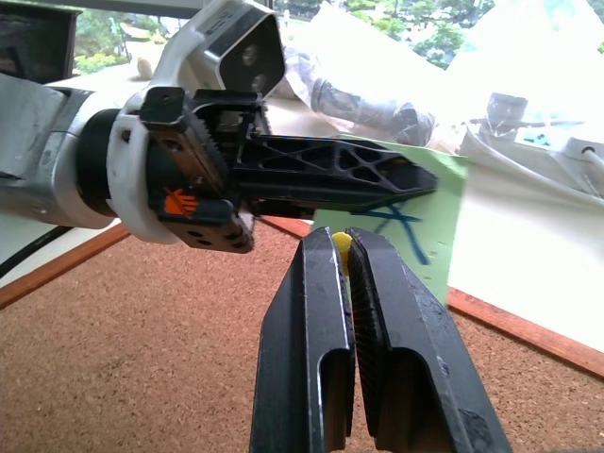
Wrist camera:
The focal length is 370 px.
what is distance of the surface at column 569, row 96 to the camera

Depth: 0.289 m.

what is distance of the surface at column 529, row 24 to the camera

Depth: 0.325 m.

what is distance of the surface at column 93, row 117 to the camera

Depth: 0.145 m.

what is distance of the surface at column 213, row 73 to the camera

Depth: 0.152 m.

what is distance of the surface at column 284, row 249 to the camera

Depth: 0.288 m.

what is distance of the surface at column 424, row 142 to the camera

Depth: 0.350 m.

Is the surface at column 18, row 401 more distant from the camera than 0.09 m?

Yes

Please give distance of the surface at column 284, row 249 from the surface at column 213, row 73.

Roughly 0.161 m.

